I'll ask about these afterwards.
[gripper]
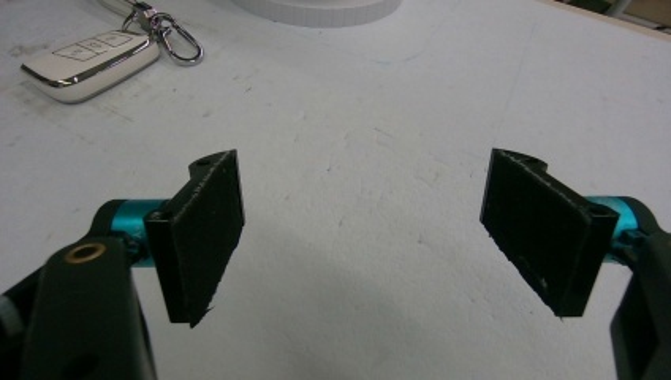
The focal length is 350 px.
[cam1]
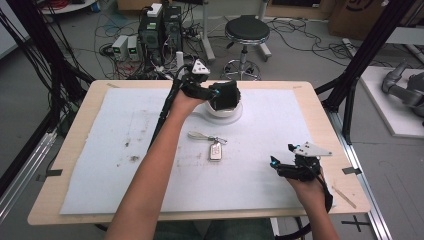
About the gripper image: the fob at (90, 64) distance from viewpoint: 191 millimeters
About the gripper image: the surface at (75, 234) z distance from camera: 146 millimeters
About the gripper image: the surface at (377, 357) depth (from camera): 126 millimeters
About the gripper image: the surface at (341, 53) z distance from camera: 250 millimeters
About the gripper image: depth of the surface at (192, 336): 125 millimeters
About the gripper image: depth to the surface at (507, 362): 129 millimeters
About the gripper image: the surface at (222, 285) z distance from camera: 138 millimeters
